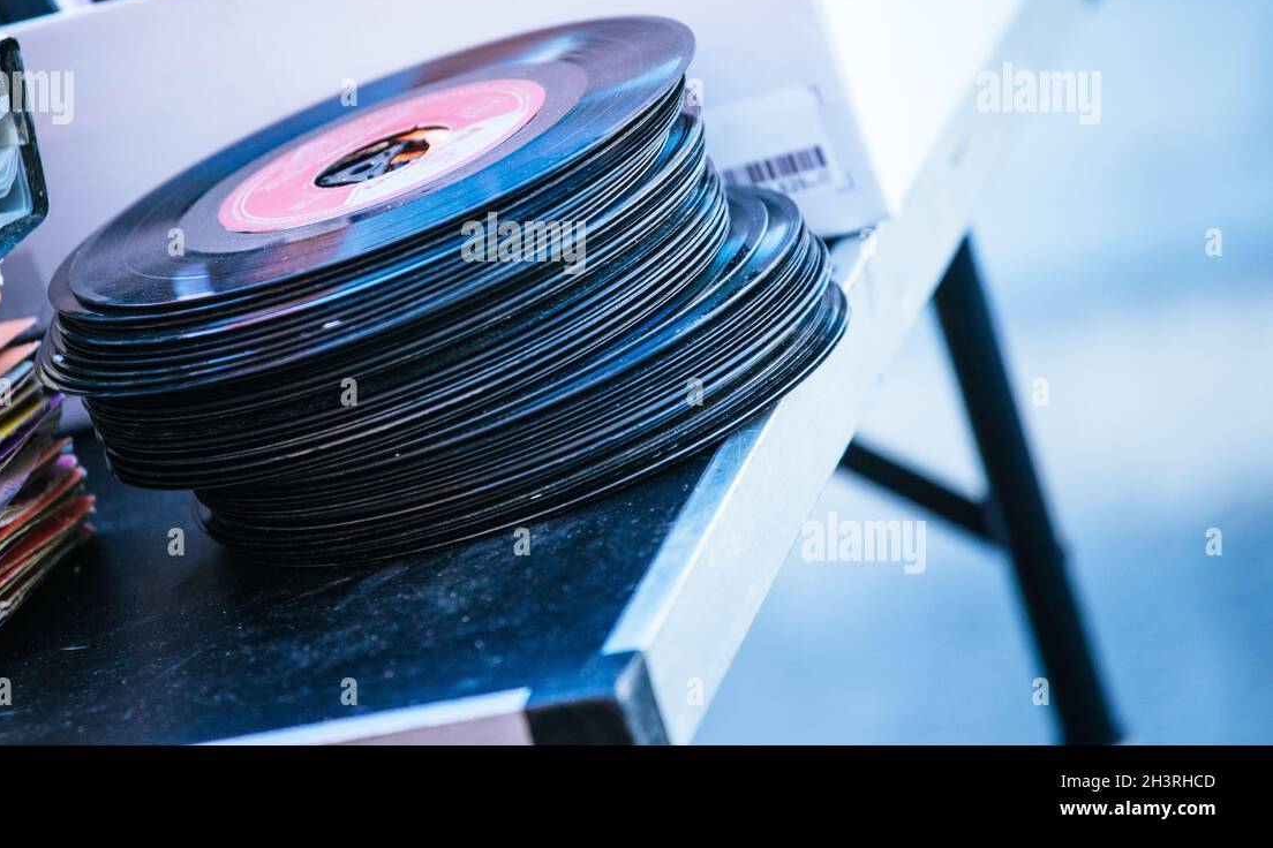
Okay, the black metal leg at <1019, 505> versus the barcode sticker: which one's closer to the camera? barcode sticker
Give the depth of the pink record label relative to the camera. (in cm) Round it. 61
checking depth order, point <785, 372> or point <759, 107> nearer the camera? point <785, 372>
Tell me the distance between the camera and point <736, 66>. (in cm) Round it. 65
Estimate the camera's range to point <703, 551>. (in cm) Round it. 52
